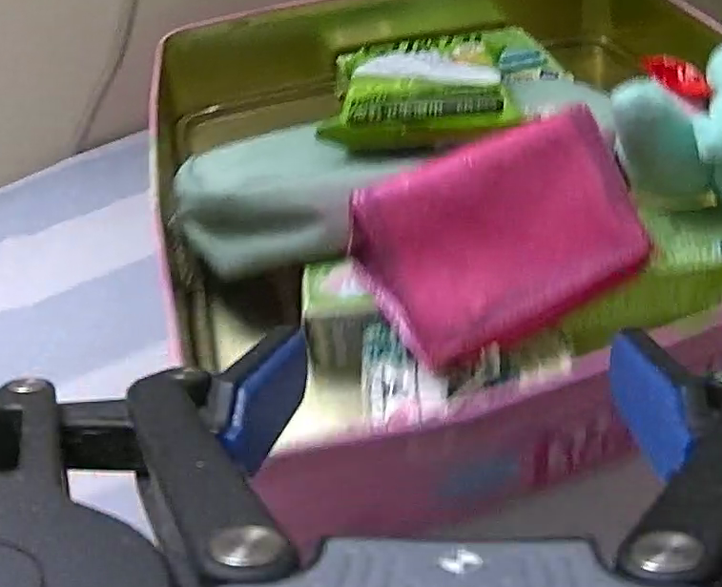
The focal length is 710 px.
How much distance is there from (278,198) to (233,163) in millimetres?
38

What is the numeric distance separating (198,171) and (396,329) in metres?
0.112

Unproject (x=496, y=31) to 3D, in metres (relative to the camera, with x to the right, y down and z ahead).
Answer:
(0.086, -0.170, 0.442)

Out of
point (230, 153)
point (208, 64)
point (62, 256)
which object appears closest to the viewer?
point (230, 153)

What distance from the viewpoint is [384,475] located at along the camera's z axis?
0.201 m

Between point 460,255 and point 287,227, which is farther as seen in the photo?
point 287,227

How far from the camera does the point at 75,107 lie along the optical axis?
0.431m

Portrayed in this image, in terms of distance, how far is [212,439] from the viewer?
90 mm

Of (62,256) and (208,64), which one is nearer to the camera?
(62,256)

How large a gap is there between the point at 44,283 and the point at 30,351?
0.157 ft

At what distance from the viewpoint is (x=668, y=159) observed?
0.274 meters

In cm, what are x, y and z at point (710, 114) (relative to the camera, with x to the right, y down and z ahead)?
(14.6, -7.3, 27.1)

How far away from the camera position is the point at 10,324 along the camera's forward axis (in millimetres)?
324

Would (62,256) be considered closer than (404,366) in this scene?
No

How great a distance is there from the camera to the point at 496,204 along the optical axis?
255 millimetres

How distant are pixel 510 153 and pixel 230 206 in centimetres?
11.0

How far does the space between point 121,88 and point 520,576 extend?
1.459 ft

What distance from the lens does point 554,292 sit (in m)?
0.246

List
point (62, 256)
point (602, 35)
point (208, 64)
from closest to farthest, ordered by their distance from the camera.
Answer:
point (62, 256)
point (208, 64)
point (602, 35)

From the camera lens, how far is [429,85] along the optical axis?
0.979 ft

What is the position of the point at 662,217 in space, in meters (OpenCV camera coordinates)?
(0.127, -0.030, 0.285)

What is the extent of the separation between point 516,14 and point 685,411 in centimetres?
41.5

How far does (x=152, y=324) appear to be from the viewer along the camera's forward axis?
320 mm
